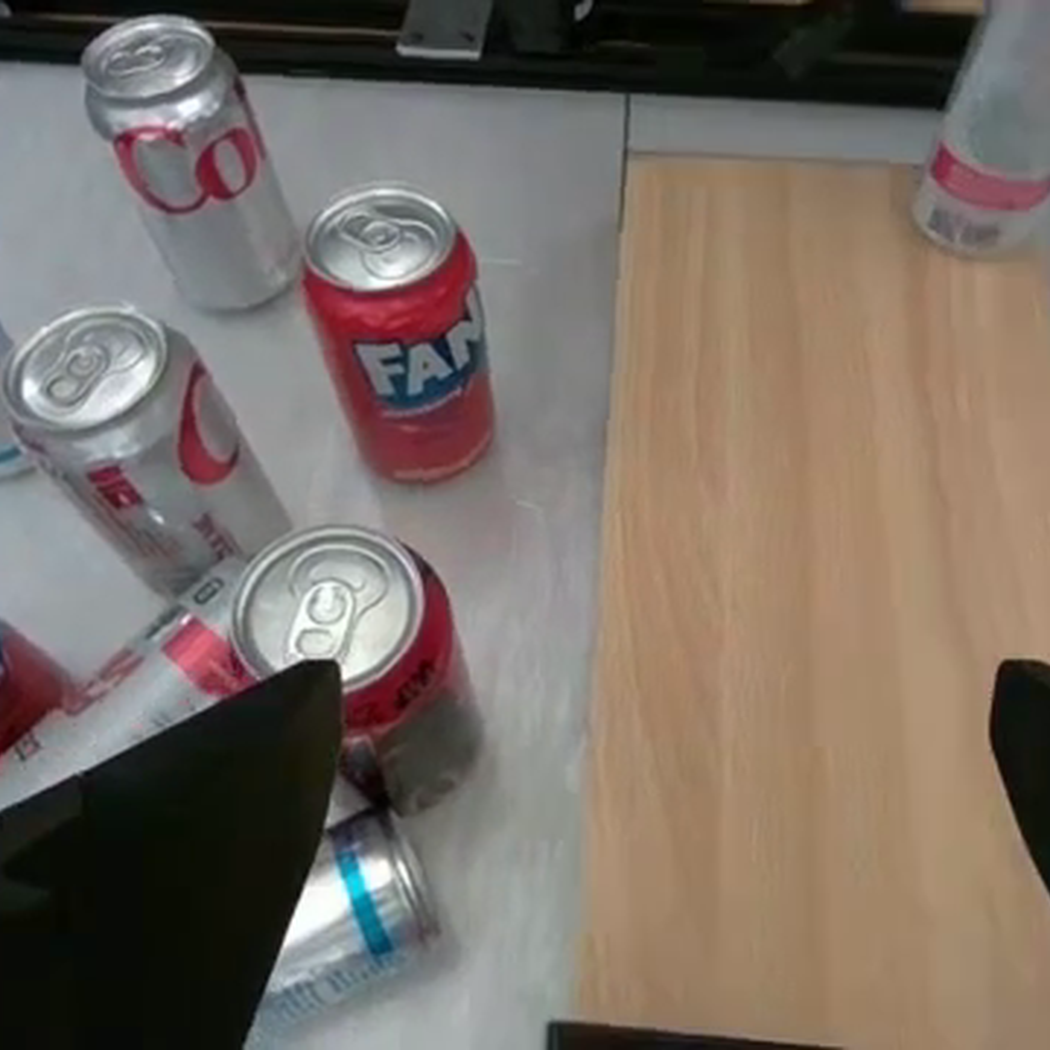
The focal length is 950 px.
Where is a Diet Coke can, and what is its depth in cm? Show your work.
Position in the image: (164, 88)
Edge pixels: (133, 191), (258, 128)
Apparent size = √((258 - 133)² + (191 - 128)²) = 140 px
Actual size ≈ 6.1 cm
Depth = focal length × actual size / apparent size = 950 × 6.1 / 140 = 41.4 cm
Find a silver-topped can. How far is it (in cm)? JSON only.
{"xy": [126, 424], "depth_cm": 30.1}
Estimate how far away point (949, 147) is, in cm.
40.5
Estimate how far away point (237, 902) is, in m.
0.082
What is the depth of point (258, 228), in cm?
44.4
